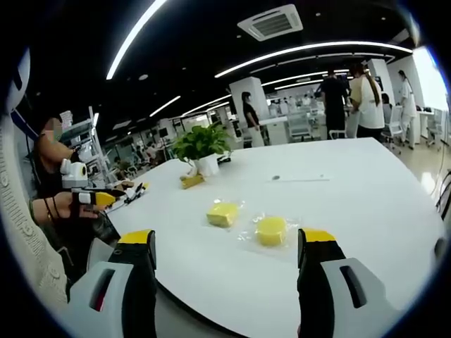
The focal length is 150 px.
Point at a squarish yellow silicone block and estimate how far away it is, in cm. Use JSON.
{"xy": [221, 215], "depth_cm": 45.0}
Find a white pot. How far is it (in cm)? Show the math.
Pixel: (207, 165)
Edges: (198, 169), (217, 163)
Apparent size = sqrt((217 - 198)**2 + (169 - 163)**2) = 20 px
Actual size ~ 13.2 cm
Depth = focal length * actual size / apparent size = 150 * 13.2 / 20 = 99.0 cm
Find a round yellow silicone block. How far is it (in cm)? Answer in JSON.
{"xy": [271, 228], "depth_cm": 33.6}
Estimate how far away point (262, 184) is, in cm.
65.1
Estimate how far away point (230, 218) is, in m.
0.446
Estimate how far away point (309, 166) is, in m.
0.659
